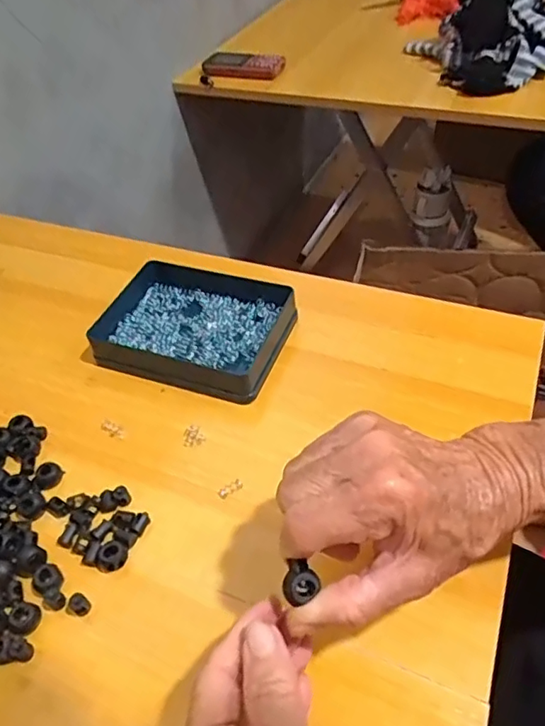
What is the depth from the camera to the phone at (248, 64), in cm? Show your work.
Edges: (201, 64), (284, 68)
Real span parallel to the image plane ≈ 13.1 cm
Apparent span = √((284 − 201)² + (68 − 64)²) = 83 px
Focal length ≈ 560 px
Depth = focal length × real span ÷ apparent span = 560 × 13.1 ÷ 83 = 88.4 cm
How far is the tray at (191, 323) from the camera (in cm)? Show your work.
Edges: (111, 303), (282, 348)
Real span parallel to the image plane ≈ 15.3 cm
Apparent span = √((282 − 111)² + (348 − 303)²) = 177 px
Depth = focal length × real span ÷ apparent span = 560 × 15.3 ÷ 177 = 48.4 cm
